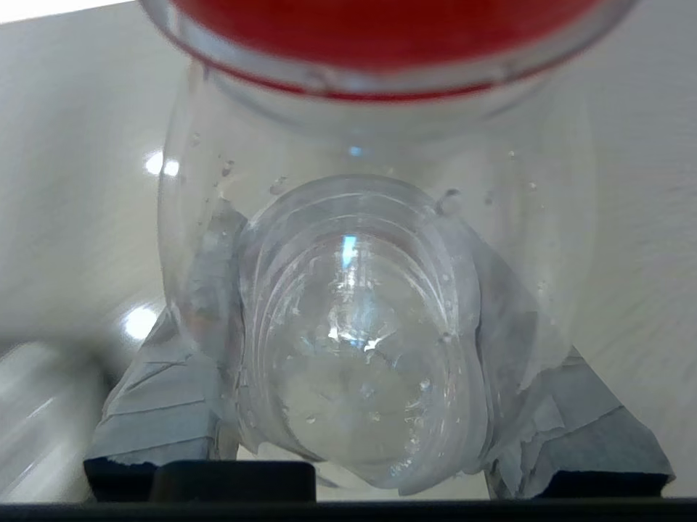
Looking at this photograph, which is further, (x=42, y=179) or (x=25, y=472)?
(x=42, y=179)

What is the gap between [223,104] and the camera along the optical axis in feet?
0.968

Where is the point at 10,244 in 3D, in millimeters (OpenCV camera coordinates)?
(-213, -10, 274)

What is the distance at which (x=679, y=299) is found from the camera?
0.224 m

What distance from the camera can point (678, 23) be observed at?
0.273m

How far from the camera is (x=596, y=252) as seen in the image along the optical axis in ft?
0.772

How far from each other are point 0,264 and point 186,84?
16.4 cm

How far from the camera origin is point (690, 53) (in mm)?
266

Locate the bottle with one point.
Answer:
[363,325]

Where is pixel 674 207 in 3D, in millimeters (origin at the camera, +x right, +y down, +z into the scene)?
(157, -26, 238)

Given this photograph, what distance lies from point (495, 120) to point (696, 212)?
0.347 feet

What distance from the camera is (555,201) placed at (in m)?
0.249

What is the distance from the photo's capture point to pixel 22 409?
0.701 ft

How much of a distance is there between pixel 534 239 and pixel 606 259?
0.109 ft

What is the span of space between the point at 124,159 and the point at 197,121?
5.3 cm

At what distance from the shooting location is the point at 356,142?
279 millimetres
